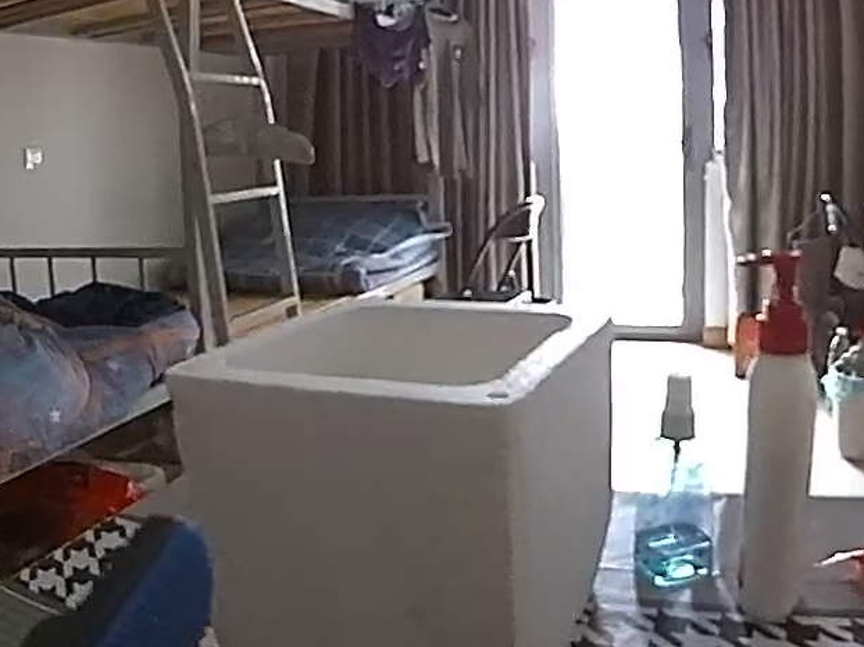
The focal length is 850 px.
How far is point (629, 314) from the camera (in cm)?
412.6
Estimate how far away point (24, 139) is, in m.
2.466
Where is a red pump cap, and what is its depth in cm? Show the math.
Position in the image: (779, 322)
Edge pixels: (783, 250), (783, 354)
Size in the image = 354 - 250 = 104 px
Real size: about 5.3 cm
Distance from the camera = focal length * real size / size in the image = 850 * 5.3 / 104 = 43.3 cm
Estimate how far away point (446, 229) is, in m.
3.897
